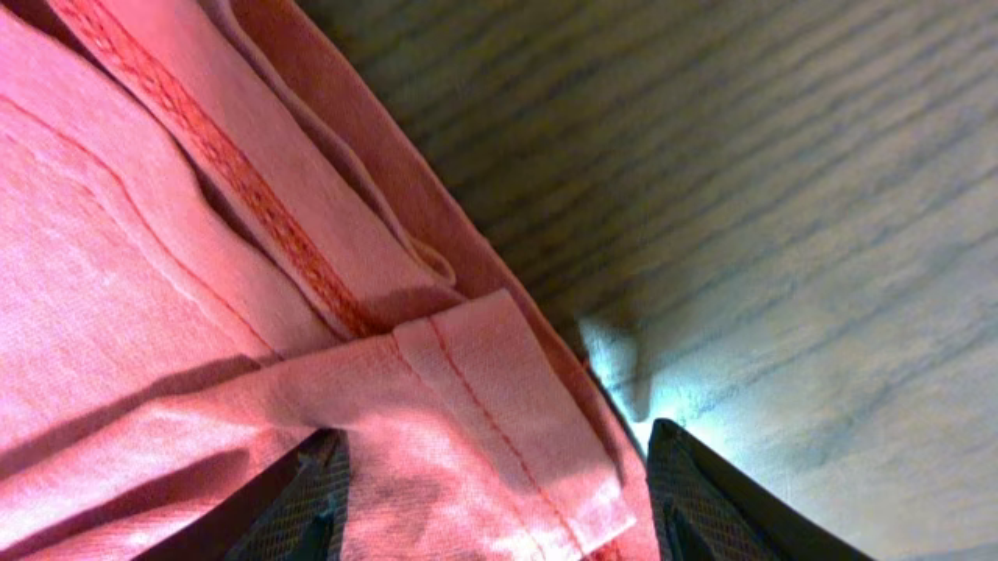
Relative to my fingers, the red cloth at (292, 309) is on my left.
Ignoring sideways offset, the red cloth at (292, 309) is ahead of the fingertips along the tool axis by 6 millimetres.
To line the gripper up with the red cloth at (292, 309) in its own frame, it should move 35 millimetres to the left and 30 millimetres up.
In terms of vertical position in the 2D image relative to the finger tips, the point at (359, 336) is further up.
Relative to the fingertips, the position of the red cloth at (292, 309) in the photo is higher.
